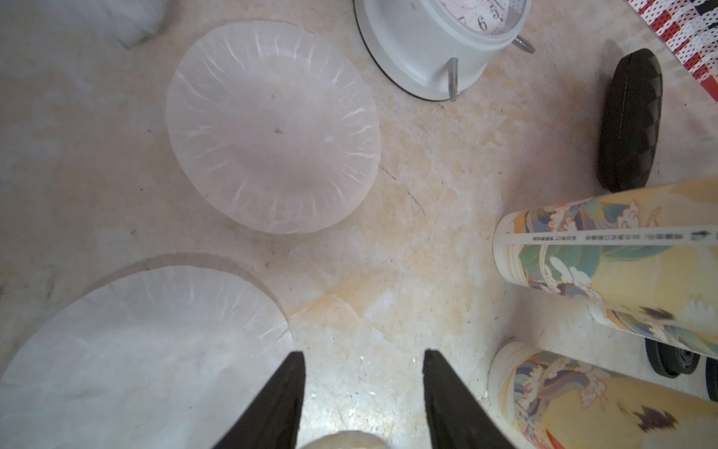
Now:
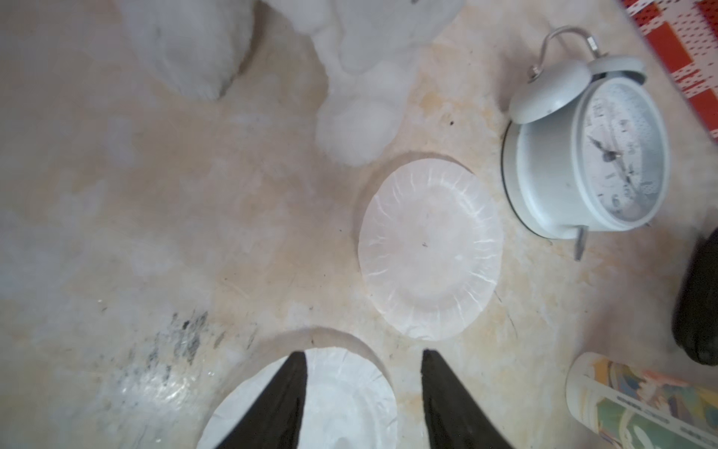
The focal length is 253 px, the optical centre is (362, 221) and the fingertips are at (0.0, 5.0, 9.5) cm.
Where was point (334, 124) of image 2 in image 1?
out of view
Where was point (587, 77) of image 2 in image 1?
out of view
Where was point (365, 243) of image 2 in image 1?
[180, 136]
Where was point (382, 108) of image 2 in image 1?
out of view
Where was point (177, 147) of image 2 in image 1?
out of view
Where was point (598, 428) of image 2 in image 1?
[526, 279]
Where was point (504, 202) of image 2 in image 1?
[373, 68]
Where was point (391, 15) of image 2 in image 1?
out of view
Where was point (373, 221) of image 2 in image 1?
[185, 108]
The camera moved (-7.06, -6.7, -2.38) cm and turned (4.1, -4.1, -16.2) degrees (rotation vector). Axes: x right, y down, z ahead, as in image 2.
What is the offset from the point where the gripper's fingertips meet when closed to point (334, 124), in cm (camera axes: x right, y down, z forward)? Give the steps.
Match in image 1: out of view, so can't triangulate
Depth by eye ≈ 13.8 cm
Right of the camera ≈ -1.6 cm
Down from the camera ≈ -5.0 cm
Offset = (right, down, depth) - fingertips = (-1.6, -5.0, 13.8) - (0.0, 5.0, 9.5) = (-1.6, -10.0, 4.3) cm
Would the fingertips close on that exact spot? no
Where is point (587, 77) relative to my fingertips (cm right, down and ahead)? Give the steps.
Match in image 1: out of view, so can't triangulate
Depth by eye ≈ 16.1 cm
Right of the camera ≈ 14.3 cm
Down from the camera ≈ -8.6 cm
Offset = (right, down, depth) - fingertips = (14.3, -8.6, 16.1) - (0.0, 5.0, 9.5) = (14.3, -13.6, 6.6) cm
Would the fingertips close on that exact spot? no
